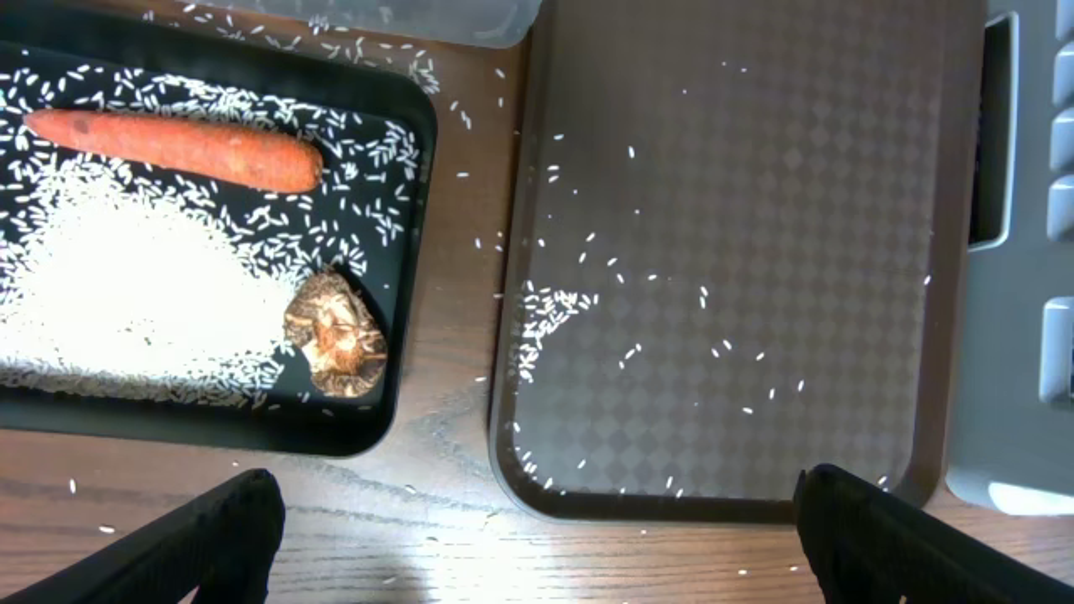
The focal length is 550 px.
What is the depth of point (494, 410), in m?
0.306
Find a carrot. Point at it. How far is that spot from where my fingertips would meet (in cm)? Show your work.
Where the fingertips would meet: pixel (535, 495), depth ~ 9.5 cm
Carrot: pixel (262, 160), depth ~ 26.0 cm
Forward = object depth - fingertip depth = 26.0 - 9.5 = 16.5 cm
Right of the fingertips ~ -13.3 cm
Down from the fingertips ~ -10.2 cm
Distance = sqrt(forward**2 + right**2 + down**2) = sqrt(16.5**2 + (-13.3)**2 + (-10.2)**2) = 23.5 cm
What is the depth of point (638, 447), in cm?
32.4
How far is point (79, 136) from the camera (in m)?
0.260
